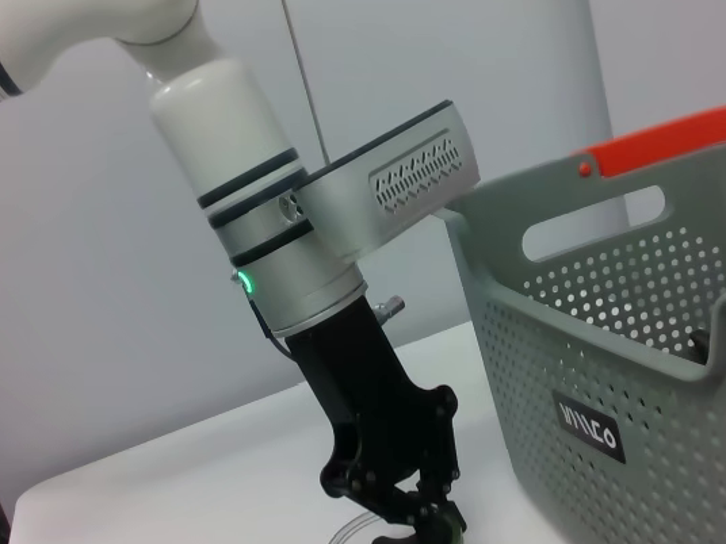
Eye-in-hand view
<question>Which one is less deep in the scene, the point at (481, 403) or the point at (91, 325)?</question>
<answer>Pretty sure it's the point at (481, 403).</answer>
<question>What's the distance from my viewpoint to the point at (596, 72) (cm)? A rough figure will do.</question>
<answer>That's 88 centimeters.</answer>
<question>Along the viewing direction, how far away is the point at (100, 468) (cm)? A rough figure will do.</question>
<answer>I'd estimate 76 centimeters.</answer>
<question>What's the depth to the point at (681, 421) (cm)? A rough figure will do.</question>
<answer>Its depth is about 32 centimeters.</answer>
